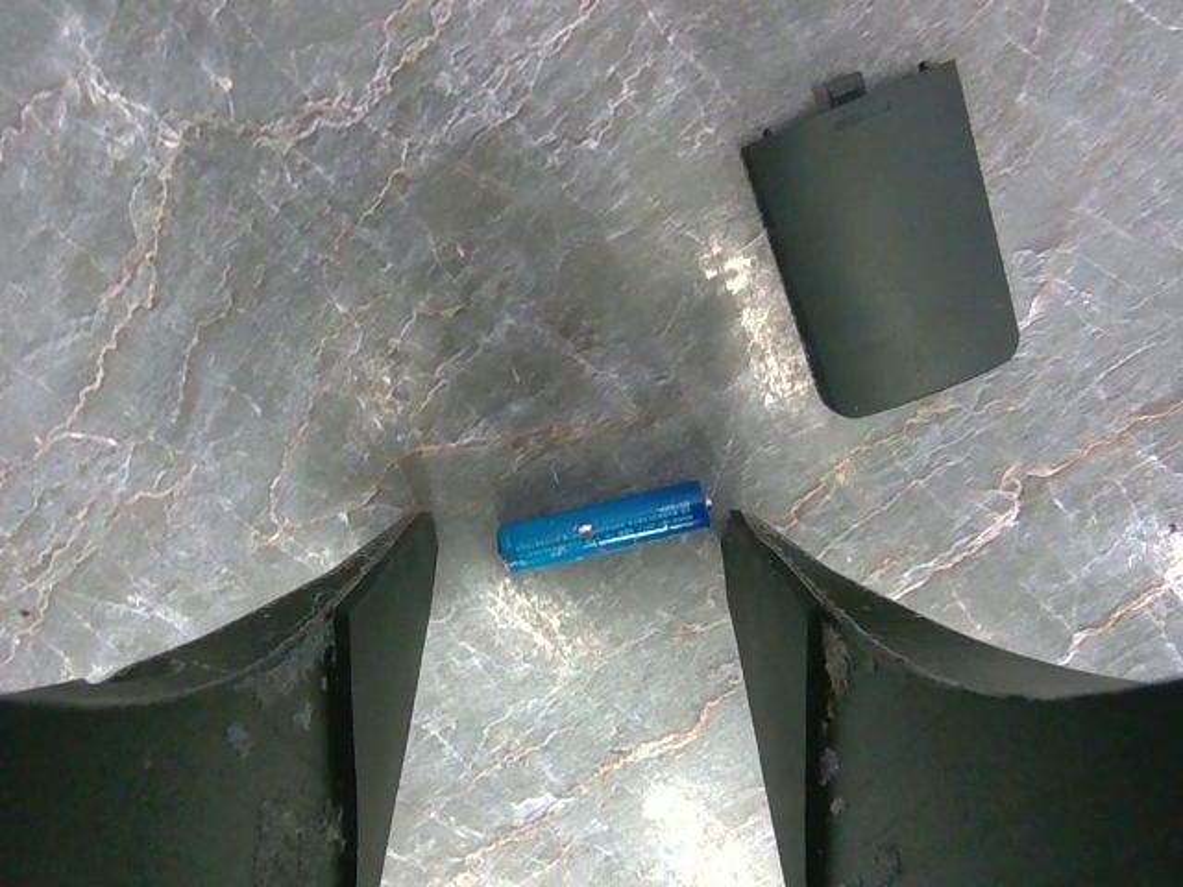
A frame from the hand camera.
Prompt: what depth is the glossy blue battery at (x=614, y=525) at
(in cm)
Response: 14.5 centimeters.

